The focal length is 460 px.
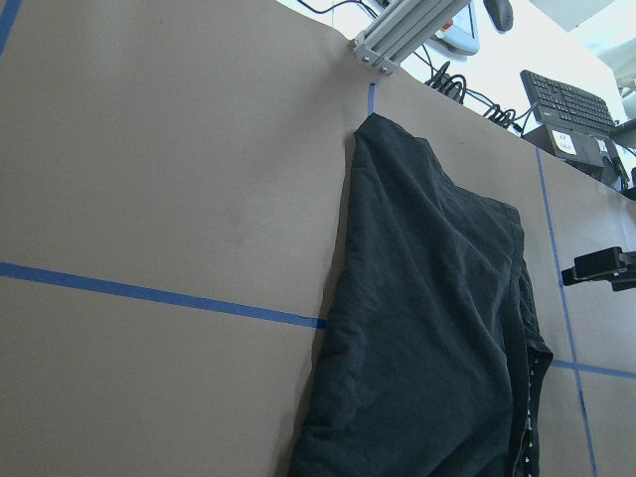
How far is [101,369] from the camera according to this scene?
34.7cm

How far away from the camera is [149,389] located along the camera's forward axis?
1.186 ft

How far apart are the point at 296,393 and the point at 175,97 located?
0.309 meters

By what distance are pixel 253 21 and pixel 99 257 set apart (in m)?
0.344

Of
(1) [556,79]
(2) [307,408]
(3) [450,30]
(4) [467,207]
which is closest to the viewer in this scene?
(2) [307,408]

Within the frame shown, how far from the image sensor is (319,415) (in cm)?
41.8

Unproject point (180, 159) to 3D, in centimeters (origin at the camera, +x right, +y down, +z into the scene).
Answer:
(-13.1, -7.8, 43.9)

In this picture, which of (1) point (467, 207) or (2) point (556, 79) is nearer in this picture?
(1) point (467, 207)

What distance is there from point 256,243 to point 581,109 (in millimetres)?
1204

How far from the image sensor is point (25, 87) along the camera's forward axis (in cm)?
37.9

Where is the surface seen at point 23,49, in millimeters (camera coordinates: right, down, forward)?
(-249, -162, 388)

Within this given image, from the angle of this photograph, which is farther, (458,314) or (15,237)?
(458,314)

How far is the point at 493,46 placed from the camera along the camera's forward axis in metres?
1.135

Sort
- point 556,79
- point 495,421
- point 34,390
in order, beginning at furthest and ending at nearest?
point 556,79, point 495,421, point 34,390

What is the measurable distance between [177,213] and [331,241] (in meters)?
0.171

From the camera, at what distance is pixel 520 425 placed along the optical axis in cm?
56.3

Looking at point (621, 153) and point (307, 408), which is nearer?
point (307, 408)

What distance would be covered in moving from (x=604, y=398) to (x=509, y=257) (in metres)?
0.294

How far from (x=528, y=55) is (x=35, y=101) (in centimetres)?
123.6

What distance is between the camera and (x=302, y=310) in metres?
0.464

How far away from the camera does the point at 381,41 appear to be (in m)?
0.611

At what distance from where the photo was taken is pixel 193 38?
1.617 feet

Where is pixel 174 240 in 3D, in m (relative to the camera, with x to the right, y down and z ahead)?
(-0.128, 0.000, 0.411)
